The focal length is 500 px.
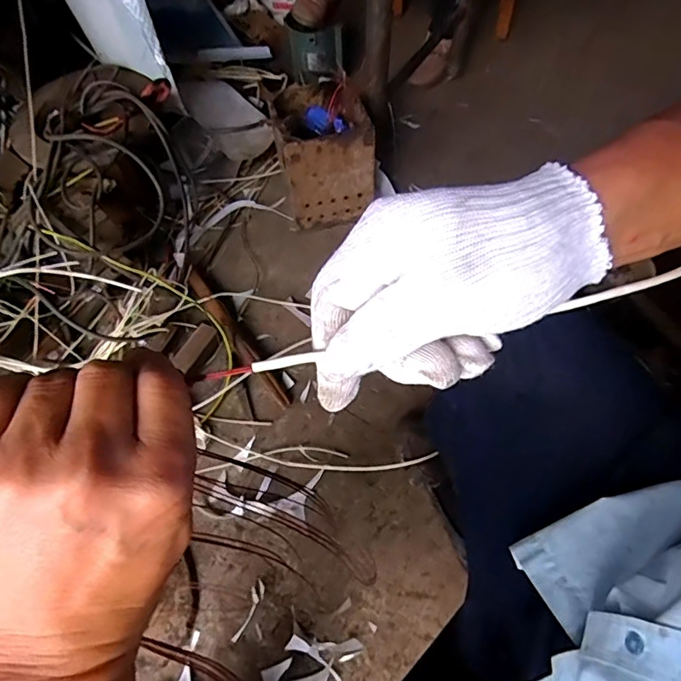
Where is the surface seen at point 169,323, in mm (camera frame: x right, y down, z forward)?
(-345, -34, 1011)

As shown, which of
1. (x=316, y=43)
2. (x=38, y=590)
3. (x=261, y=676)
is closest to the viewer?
(x=38, y=590)

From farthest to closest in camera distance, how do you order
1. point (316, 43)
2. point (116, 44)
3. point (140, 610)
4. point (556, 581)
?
point (316, 43) > point (116, 44) > point (556, 581) > point (140, 610)

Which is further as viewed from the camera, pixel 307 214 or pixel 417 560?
pixel 307 214

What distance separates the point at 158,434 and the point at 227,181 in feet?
3.80

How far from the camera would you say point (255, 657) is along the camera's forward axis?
753 mm

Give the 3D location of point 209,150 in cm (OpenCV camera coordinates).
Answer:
(-32.3, -46.7, 123.3)

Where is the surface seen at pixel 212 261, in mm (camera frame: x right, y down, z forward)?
(-291, -181, 1142)

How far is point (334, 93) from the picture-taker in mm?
1075

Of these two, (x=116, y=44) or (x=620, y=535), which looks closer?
(x=620, y=535)

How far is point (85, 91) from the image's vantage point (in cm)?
106.6

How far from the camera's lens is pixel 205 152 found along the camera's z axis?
1236mm

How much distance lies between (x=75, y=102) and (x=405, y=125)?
80.1 cm

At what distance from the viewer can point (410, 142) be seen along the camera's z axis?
1297 mm

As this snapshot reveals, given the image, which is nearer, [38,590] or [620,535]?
[38,590]

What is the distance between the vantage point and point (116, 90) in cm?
106.1

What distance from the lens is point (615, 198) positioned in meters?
0.21

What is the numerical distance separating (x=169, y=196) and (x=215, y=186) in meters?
0.11

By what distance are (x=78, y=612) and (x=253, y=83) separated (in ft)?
4.51

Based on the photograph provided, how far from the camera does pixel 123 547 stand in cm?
17.9

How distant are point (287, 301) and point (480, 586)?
72.6cm

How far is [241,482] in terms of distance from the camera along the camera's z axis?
0.87 m

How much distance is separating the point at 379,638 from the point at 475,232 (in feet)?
2.46
